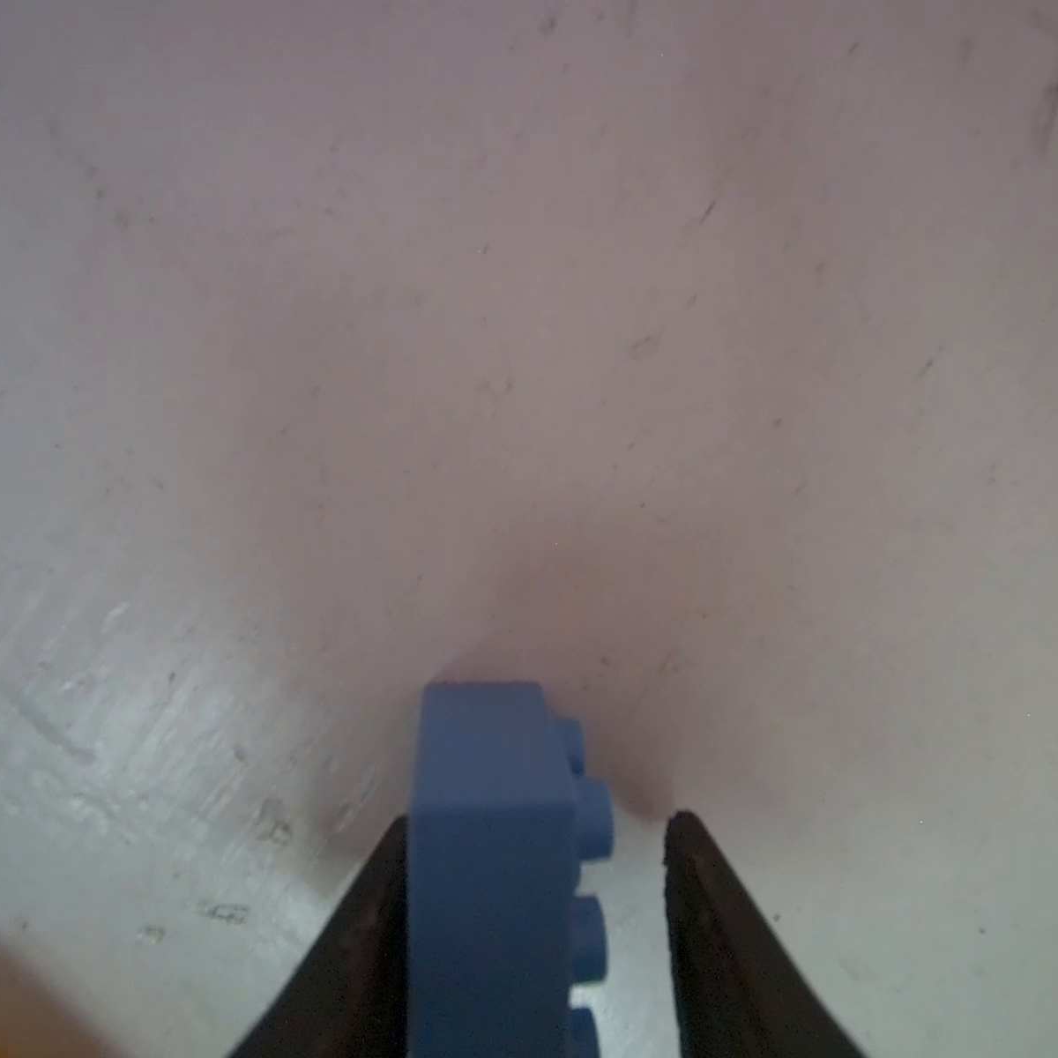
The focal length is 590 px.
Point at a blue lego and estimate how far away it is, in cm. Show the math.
Pixel: (509, 824)
Opposite edges: (406, 870), (579, 870)
Size in the image = 579 − 406 = 173 px
Physical size ≈ 2.0 cm
Depth = focal length × physical size ÷ size in the image = 590 × 2.0 ÷ 173 = 6.8 cm
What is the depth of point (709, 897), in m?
0.075
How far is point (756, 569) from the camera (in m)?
0.100
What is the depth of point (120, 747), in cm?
9.1
